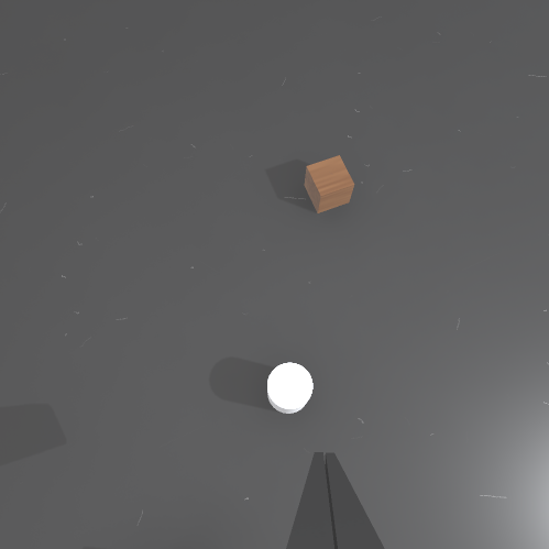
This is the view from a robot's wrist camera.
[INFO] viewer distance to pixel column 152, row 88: 0.32m.
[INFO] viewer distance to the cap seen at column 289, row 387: 0.23m.
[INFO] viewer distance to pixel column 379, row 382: 0.25m.
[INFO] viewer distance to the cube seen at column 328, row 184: 0.27m.
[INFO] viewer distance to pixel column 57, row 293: 0.27m.
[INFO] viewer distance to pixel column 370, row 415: 0.25m.
